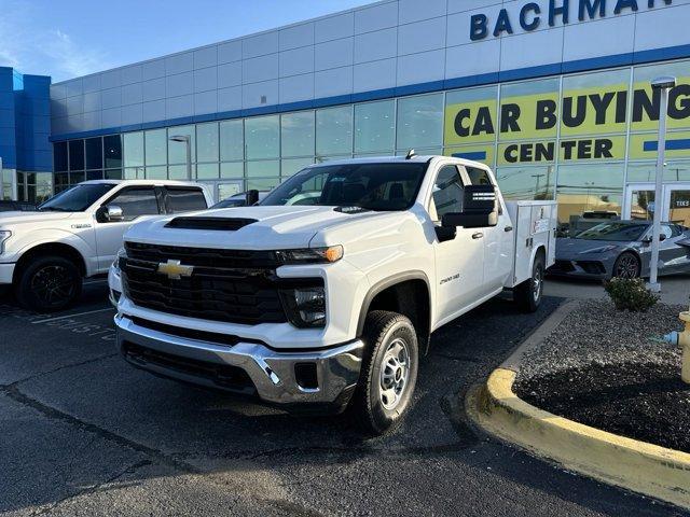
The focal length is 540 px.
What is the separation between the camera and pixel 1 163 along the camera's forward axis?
94.0ft

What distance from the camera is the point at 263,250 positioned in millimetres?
3166

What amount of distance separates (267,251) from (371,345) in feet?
2.93

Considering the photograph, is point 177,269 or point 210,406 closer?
point 177,269

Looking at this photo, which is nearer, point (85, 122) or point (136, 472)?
point (136, 472)

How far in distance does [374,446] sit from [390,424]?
21cm

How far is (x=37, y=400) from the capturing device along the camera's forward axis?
442cm

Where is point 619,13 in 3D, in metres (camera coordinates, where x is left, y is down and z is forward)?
(-7.50, -6.71, 14.88)

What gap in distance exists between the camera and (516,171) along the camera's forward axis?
16.9 meters

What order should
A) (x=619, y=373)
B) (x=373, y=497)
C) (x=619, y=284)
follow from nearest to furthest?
(x=373, y=497) → (x=619, y=373) → (x=619, y=284)

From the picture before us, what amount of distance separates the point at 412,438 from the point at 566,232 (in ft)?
32.9

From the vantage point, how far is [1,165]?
28969 mm

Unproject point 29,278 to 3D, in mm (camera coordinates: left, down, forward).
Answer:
(4319, 273, 7453)

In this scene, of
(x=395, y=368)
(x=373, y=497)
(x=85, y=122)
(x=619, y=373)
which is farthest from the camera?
(x=85, y=122)

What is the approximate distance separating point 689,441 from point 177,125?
25282 mm

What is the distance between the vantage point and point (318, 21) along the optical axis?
67.1 feet

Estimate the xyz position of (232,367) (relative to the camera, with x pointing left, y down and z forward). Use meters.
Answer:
(0.66, 0.64, 3.19)

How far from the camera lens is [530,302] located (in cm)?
741

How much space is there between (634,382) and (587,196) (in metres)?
12.8

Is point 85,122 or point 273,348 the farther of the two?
point 85,122

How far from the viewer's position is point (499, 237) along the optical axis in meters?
5.89

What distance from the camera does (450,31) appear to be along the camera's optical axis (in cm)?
1762

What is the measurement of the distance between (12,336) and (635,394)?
6.57 metres
